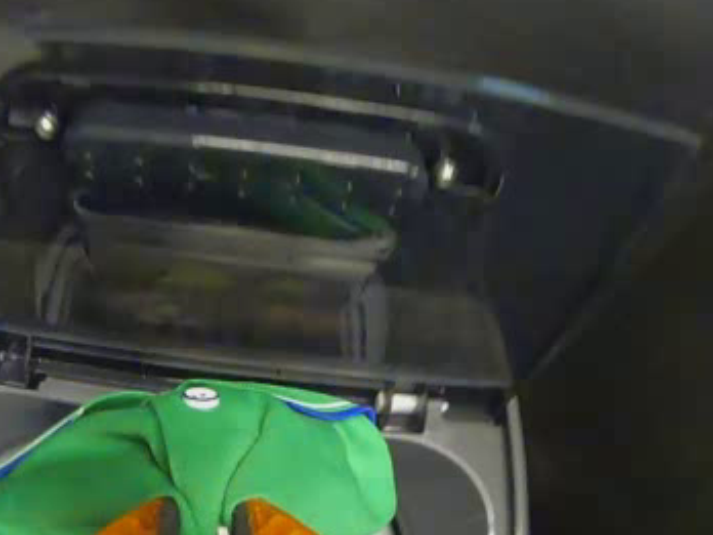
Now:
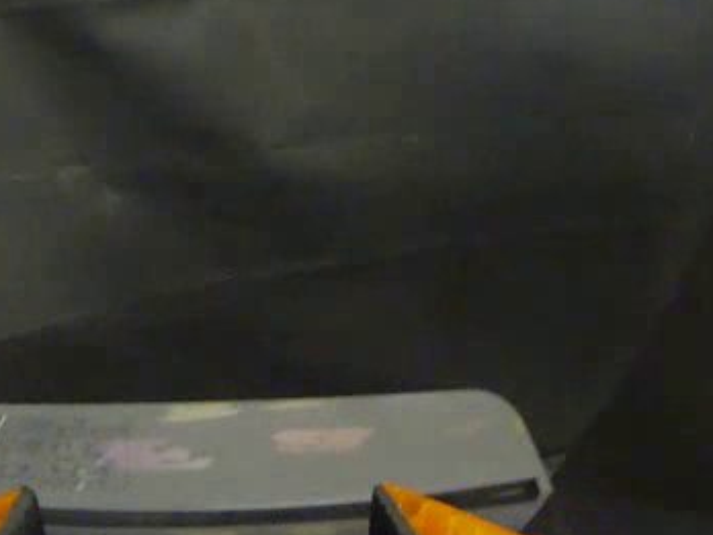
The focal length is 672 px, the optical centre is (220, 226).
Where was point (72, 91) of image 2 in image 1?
out of view
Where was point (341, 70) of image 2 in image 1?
out of view
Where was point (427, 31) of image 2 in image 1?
out of view
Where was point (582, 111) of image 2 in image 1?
[613, 65]
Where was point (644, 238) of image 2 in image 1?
[642, 193]
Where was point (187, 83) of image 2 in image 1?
out of view
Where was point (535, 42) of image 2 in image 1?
out of view
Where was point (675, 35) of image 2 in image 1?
out of view
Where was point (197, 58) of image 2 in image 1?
out of view
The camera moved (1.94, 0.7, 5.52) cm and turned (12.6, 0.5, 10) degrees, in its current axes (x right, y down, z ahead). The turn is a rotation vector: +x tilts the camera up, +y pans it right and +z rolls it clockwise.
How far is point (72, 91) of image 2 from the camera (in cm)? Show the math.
In image 1: out of view, so can't triangulate
Depth by eye ≈ 63.3 cm
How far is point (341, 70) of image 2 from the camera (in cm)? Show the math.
In image 1: out of view, so can't triangulate
Depth by eye ≈ 66.9 cm
